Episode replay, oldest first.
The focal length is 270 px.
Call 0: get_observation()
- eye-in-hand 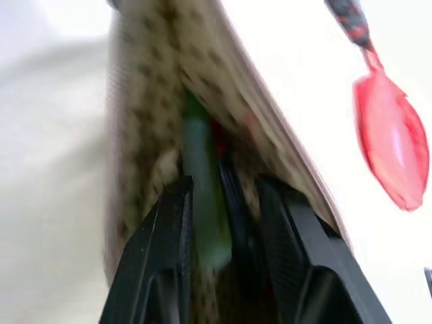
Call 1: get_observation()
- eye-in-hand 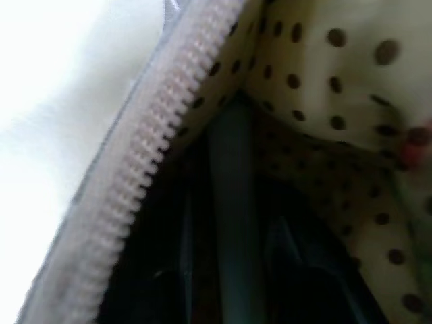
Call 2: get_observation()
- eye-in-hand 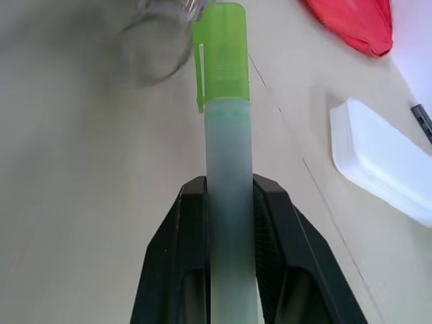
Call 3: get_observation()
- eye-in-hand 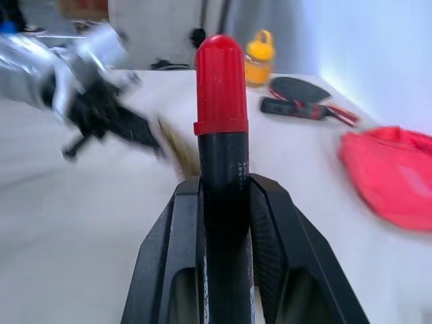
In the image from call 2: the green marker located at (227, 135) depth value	3 inches
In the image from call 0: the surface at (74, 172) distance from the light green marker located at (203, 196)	3 inches
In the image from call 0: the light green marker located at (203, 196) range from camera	4 inches
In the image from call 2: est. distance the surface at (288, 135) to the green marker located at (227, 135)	7 inches
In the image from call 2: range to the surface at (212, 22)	4 inches
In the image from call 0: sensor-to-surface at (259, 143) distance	4 inches
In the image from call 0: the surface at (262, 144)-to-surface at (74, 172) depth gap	2 inches
